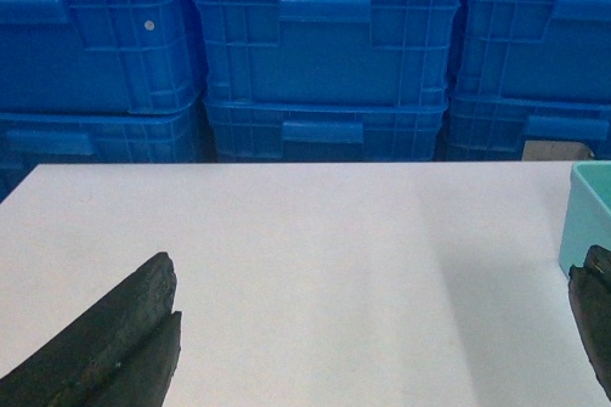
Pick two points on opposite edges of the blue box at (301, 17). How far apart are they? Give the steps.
Physical size ≈ 28.7 cm
Edge pixels: (202, 15), (451, 21)
Apparent size = √((451 − 202)² + (21 − 15)²) = 249 px
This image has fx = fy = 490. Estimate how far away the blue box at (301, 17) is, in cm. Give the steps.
Depth = focal length × physical size / apparent size = 490 × 28.7 / 249 = 56.5 cm
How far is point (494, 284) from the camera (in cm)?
42.9
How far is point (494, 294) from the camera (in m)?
0.42
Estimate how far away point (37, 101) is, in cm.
58.2
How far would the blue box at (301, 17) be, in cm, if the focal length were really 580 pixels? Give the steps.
Depth = focal length × physical size / apparent size = 580 × 28.7 / 249 = 66.9 cm
